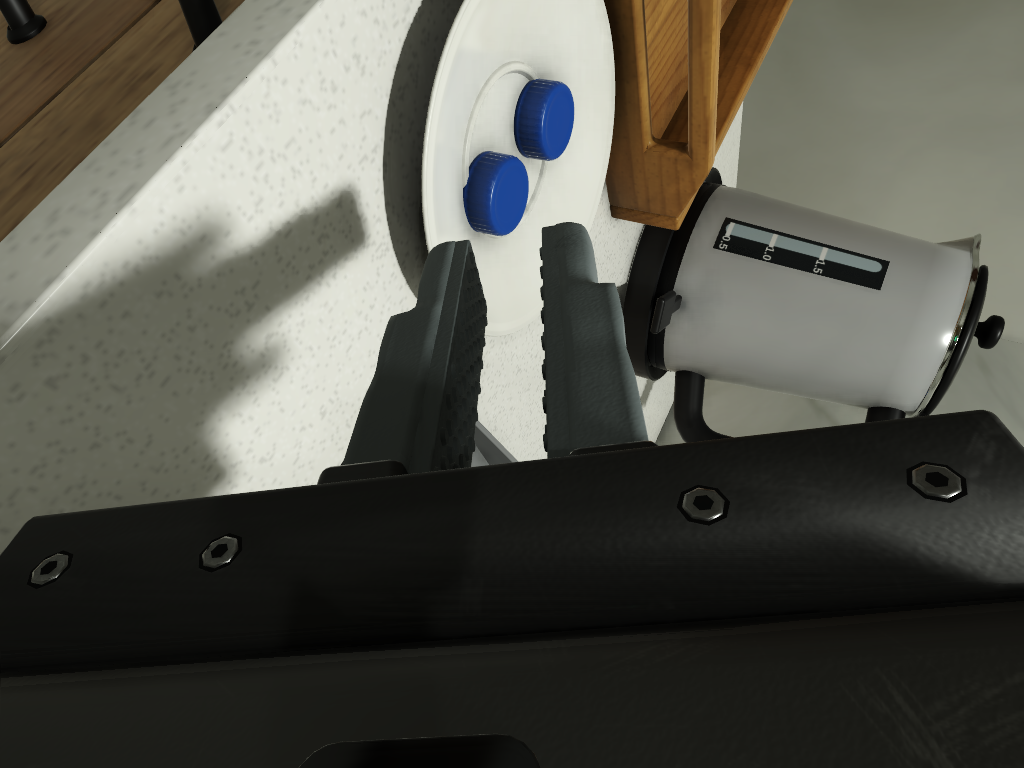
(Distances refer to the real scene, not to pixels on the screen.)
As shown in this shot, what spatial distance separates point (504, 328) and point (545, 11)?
124mm

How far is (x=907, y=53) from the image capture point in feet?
3.15

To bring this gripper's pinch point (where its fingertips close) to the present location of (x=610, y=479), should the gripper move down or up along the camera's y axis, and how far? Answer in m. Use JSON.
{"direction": "down", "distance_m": 0.038}

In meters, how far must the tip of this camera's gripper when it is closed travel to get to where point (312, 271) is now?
0.07

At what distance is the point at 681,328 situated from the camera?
464mm

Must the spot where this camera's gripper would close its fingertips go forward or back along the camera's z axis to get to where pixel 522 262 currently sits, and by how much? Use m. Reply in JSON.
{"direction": "forward", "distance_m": 0.135}

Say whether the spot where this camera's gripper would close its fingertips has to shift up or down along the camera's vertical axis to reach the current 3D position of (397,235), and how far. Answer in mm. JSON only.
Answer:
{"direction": "up", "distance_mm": 25}

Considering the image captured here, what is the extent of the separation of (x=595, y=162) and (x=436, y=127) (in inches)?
5.30

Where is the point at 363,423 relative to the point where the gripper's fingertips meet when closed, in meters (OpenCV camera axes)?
(-0.024, 0.034, -0.051)

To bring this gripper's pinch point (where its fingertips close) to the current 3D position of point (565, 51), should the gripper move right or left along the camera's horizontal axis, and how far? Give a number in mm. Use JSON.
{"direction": "right", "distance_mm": 22}

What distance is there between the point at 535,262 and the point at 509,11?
106 millimetres

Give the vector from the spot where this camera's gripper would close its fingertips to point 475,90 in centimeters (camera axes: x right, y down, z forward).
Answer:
(-1.3, -7.7, 7.2)

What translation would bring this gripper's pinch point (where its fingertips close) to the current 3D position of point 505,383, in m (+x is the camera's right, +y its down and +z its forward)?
(-0.004, 0.028, 0.185)

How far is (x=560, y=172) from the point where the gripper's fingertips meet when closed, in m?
0.16

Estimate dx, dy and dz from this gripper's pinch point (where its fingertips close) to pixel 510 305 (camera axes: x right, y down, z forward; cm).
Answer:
(-0.1, -0.7, 12.7)

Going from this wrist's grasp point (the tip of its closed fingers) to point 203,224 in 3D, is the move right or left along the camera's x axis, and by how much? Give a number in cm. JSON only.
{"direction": "left", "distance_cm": 7.8}

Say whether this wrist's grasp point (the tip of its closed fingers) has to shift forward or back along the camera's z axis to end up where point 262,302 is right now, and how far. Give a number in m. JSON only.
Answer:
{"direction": "forward", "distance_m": 0.029}

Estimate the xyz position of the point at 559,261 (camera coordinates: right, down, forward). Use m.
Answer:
(0.010, -0.025, 0.127)

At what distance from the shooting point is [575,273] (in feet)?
0.40

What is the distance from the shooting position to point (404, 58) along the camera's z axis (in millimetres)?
199
